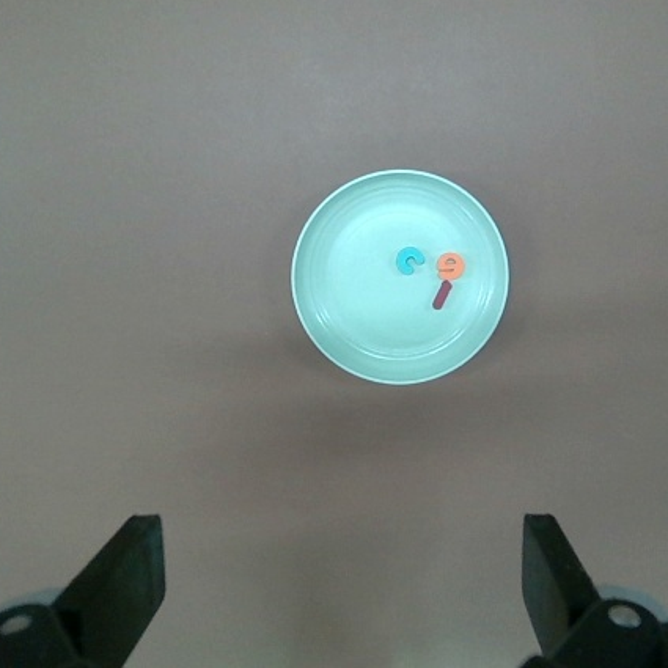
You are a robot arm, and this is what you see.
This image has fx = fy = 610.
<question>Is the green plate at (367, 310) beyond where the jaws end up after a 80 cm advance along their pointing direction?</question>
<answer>no</answer>
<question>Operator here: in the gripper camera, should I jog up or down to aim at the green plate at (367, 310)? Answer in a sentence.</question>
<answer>Aiming the end effector at the green plate at (367, 310) requires, in the camera image, a move up.</answer>
